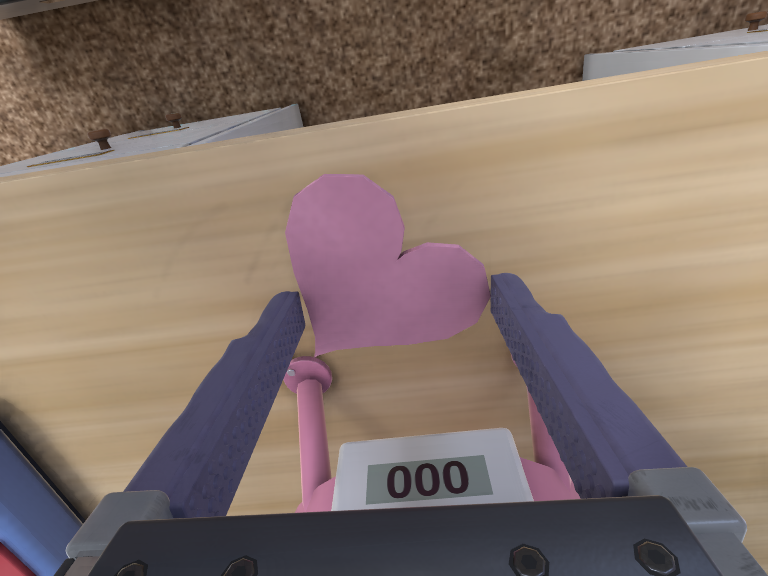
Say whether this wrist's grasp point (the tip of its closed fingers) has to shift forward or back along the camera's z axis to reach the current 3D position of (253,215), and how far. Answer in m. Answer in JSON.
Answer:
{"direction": "forward", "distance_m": 0.074}

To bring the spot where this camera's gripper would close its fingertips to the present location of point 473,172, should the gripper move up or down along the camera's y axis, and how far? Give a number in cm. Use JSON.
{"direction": "up", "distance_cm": 7.1}

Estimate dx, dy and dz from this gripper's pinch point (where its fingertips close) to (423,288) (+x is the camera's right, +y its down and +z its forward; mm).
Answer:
(11, -5, -6)

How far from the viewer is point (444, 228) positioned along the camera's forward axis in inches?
9.61

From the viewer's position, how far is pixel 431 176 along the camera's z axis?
0.752 feet

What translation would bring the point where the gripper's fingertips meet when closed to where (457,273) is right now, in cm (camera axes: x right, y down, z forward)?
(2.4, -1.1, -0.9)

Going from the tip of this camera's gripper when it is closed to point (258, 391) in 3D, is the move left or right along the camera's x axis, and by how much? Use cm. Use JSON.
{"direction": "left", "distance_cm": 4.0}

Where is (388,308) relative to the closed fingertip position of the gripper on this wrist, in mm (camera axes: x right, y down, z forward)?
(-3, 3, -1)

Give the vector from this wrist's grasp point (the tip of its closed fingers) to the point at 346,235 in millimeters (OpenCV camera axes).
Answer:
(-19, -25, -17)

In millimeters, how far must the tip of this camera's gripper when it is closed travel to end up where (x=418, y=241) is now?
89

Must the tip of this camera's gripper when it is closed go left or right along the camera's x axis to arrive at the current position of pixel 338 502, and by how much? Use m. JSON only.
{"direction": "left", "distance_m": 0.023}

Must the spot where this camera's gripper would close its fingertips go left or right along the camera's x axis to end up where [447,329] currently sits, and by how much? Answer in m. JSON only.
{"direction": "right", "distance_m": 0.023}

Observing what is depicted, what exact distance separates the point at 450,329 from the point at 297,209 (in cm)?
8.0

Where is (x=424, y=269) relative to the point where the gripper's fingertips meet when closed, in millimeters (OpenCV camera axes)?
(11, -13, -10)

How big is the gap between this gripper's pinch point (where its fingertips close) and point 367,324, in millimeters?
16

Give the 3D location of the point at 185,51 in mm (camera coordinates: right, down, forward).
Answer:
(-442, -527, 896)

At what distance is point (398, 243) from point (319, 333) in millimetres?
54

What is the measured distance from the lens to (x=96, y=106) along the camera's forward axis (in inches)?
37.53

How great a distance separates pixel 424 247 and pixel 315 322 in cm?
5.7

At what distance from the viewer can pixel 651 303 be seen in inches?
10.53
